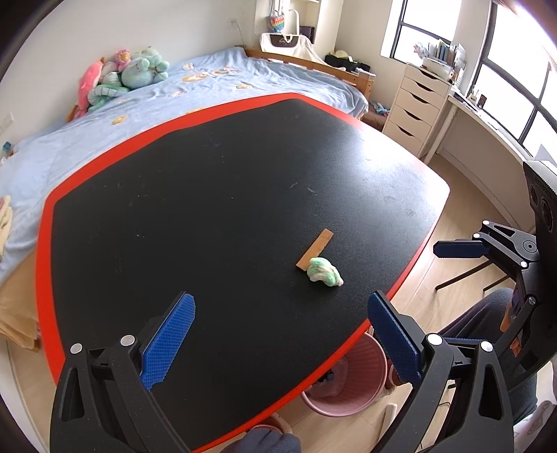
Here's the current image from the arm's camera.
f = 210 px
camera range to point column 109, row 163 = 29.5 centimeters
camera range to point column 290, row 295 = 19.9 centimeters
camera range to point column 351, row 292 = 20.6 centimeters
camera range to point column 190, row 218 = 24.0 centimeters
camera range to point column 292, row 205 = 26.5 centimeters
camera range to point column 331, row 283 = 19.8 centimeters
